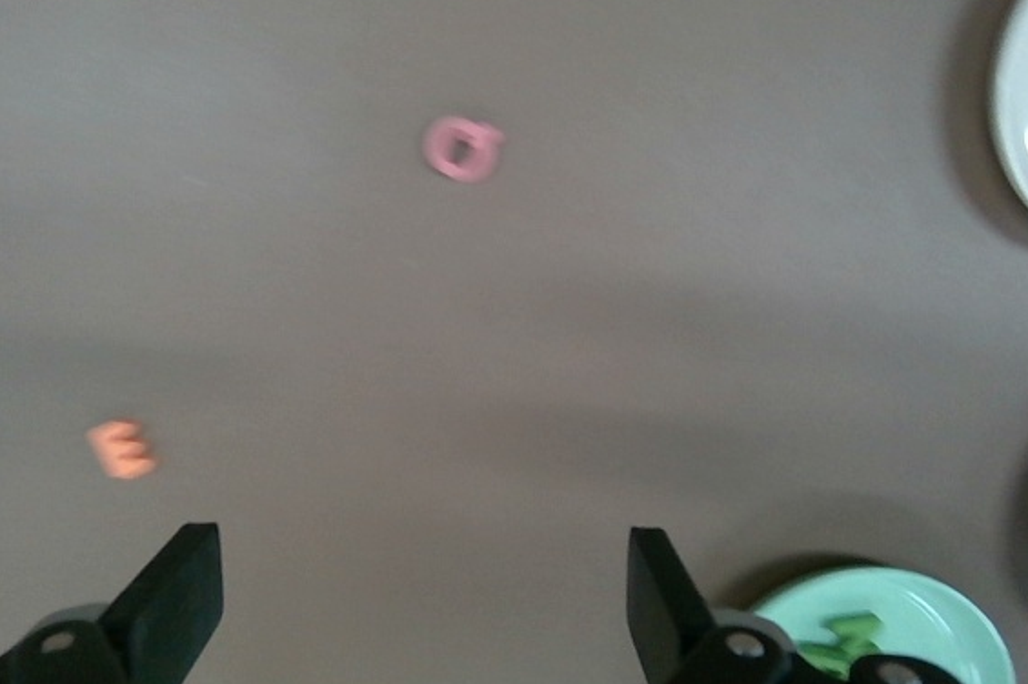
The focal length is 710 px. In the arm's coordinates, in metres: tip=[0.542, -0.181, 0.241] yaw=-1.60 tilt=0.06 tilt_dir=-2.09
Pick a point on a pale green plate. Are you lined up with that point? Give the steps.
Pale green plate: pixel (932, 624)
Going straight down, the gripper lands at: (429, 359)
Gap right in the image ≈ 0.315 m
Gap up in the image ≈ -0.182 m
Image right, in the arm's axes = (cos(yaw), sin(yaw)) = (cos(-1.60), sin(-1.60)) = (-0.029, -1.000)
Image up, in the arm's axes = (-sin(yaw), cos(yaw)) = (1.000, -0.029)
Move = gap right · image right + gap up · image up = 0.315 · (-0.029, -1.000) + (-0.182) · (1.000, -0.029) = (-0.191, -0.310) m
New position = tip + move = (0.542, -0.181) + (-0.191, -0.310) = (0.351, -0.491) m
Length of the move = √((-0.191)² + (-0.310)²) = 0.364 m
Lined up (within 0.02 m)? 0.364 ≥ 0.02, so no
